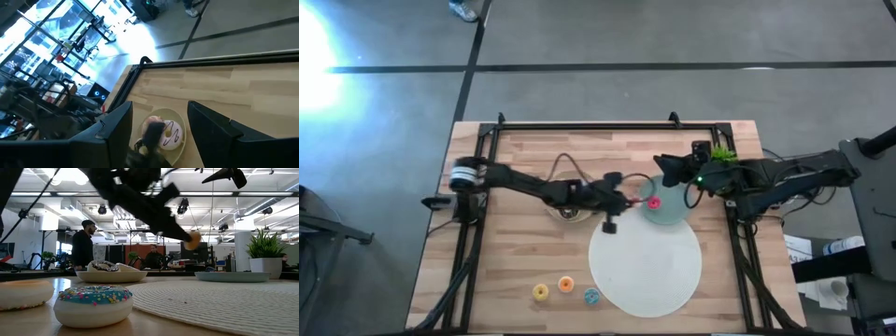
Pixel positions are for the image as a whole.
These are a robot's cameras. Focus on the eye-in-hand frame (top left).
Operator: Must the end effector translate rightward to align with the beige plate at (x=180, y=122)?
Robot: yes
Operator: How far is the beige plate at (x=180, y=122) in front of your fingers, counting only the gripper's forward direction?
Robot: approx. 10.9 in
